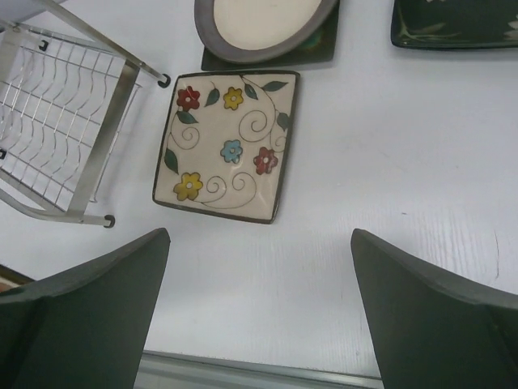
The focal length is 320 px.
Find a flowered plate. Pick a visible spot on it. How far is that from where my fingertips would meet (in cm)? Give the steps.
Where the fingertips would meet: pixel (256, 236), depth ~ 14.9 cm
Flowered plate: pixel (222, 165), depth ~ 46.1 cm
Forward = object depth - fingertip depth = 46.1 - 14.9 = 31.2 cm
Right of the fingertips ~ -5.4 cm
Down from the fingertips ~ -6.6 cm
Total distance = sqrt(forward**2 + right**2 + down**2) = sqrt(31.2**2 + (-5.4)**2 + (-6.6)**2) = 32.3 cm
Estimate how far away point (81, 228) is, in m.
0.575
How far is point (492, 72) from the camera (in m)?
0.345
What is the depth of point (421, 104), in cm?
37.0
